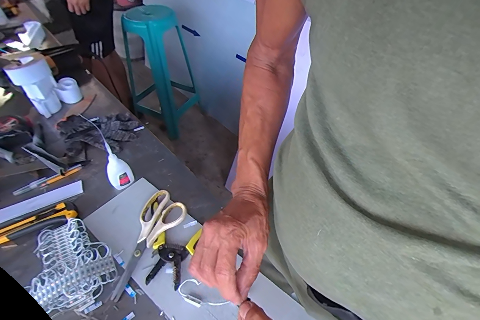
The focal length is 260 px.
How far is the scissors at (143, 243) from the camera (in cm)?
44.8
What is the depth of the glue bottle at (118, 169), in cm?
50.9
